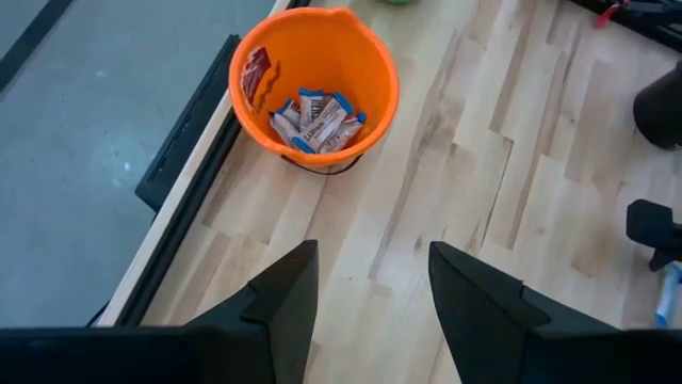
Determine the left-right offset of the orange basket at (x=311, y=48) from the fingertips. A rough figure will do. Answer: For the orange basket at (x=311, y=48): 5 cm to the left.
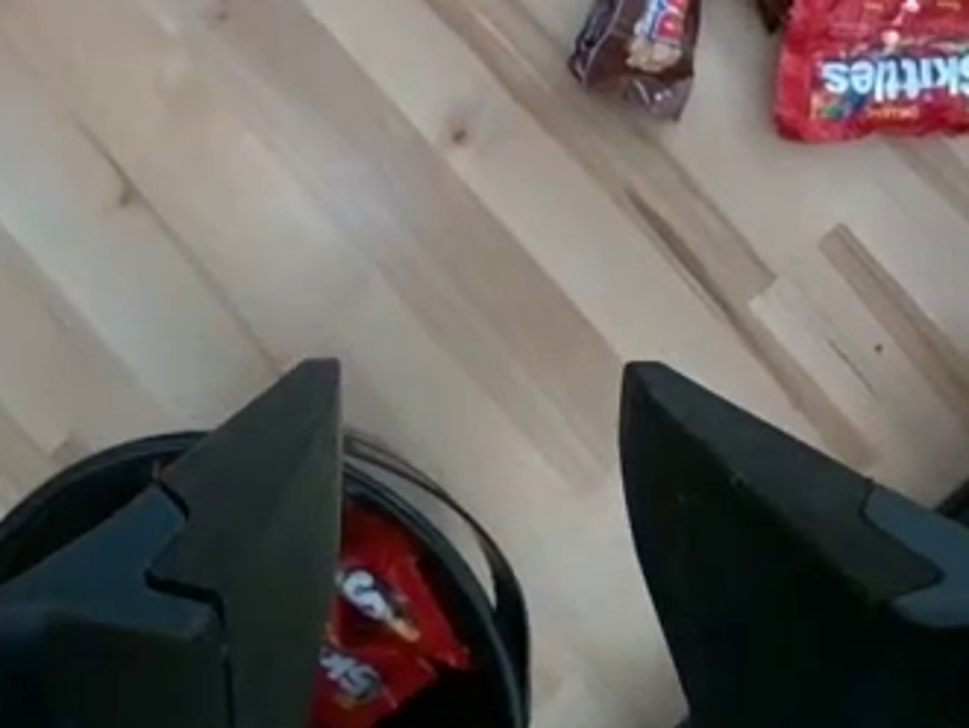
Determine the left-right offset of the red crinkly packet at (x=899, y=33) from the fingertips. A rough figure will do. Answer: For the red crinkly packet at (x=899, y=33): 15 cm to the right.
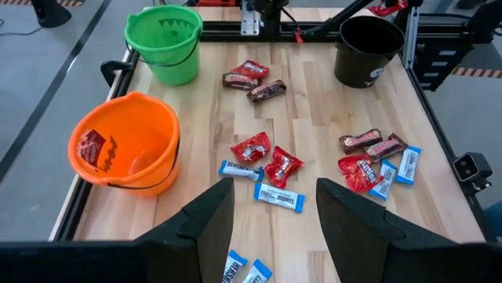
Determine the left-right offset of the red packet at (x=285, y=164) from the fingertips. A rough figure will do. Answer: For the red packet at (x=285, y=164): 5 cm to the right.
